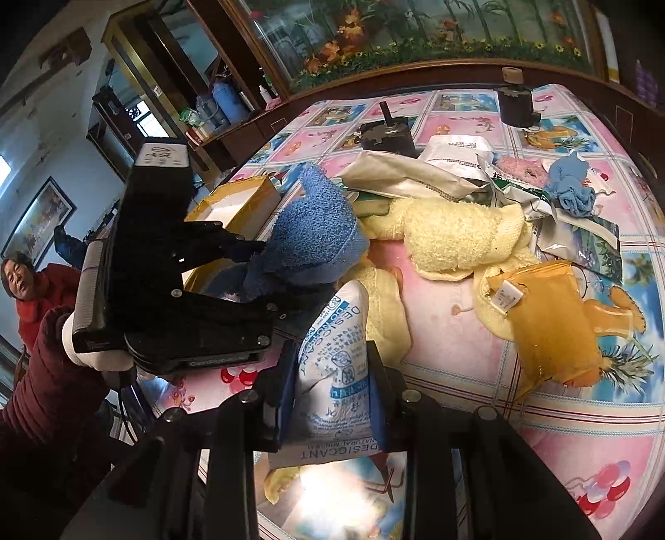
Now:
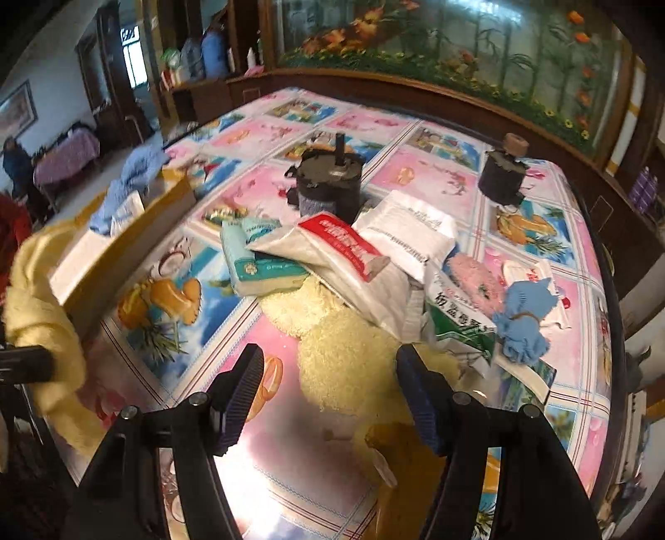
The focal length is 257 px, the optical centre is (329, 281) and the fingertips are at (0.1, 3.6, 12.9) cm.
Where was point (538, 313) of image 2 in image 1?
[577, 175]
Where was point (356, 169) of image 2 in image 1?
[404, 125]
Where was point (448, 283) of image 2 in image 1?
[498, 170]
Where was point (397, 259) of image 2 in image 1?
[457, 171]
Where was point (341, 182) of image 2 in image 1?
[397, 134]
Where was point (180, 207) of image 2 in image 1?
[272, 199]
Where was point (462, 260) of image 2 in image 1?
[505, 159]
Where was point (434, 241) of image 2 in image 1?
[478, 154]
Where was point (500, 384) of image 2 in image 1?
[572, 235]
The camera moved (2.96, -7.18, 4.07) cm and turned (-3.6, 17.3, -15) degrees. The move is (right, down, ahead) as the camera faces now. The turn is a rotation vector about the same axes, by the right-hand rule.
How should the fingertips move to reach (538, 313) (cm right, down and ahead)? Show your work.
In image 1: (577, 175)
Lens distortion: too large to triangulate
Depth by eye ≈ 14.2 cm
Right of the camera ≈ 15.5 cm
Down from the camera ≈ 2.4 cm
From the fingertips = (right, down, depth) − fingertips = (15.5, 2.4, 14.2) − (0.1, 3.6, 12.9) = (15.4, -1.2, 1.3) cm
Between the fingers? no
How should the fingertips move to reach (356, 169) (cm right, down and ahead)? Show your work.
In image 1: (404, 125)
Lens distortion: too large to triangulate
Depth by eye ≈ 20.2 cm
Right of the camera ≈ 2.3 cm
Down from the camera ≈ -9.5 cm
From the fingertips = (right, down, depth) − fingertips = (2.3, -9.5, 20.2) − (0.1, 3.6, 12.9) = (2.2, -13.1, 7.3) cm
Between the fingers? no
